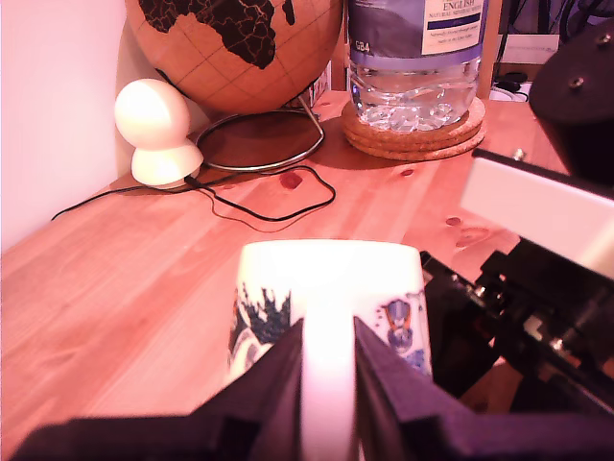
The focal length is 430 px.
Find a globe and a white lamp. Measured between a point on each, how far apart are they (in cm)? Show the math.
Globe: pixel (242, 57), depth ≈ 44.9 cm
White lamp: pixel (152, 114), depth ≈ 47.5 cm
Offset in the image plane ≈ 11.5 cm
Depth offset = 47.5 − 44.9 = 2.6 cm
Distance = √(offset in the image plane² + depth offset²) = √(11.5² + 2.6²) = 11.8 cm
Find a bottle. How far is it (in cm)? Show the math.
Location: (414, 48)
Edges: (350, 66), (479, 66)
Size in pixels = 479 − 350 = 129 px
Real size ≈ 14.6 cm
Distance = focal length × real size / size in pixels = 430 × 14.6 / 129 = 48.7 cm
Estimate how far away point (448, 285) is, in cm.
24.4
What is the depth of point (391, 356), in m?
0.104
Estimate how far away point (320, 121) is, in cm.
66.3
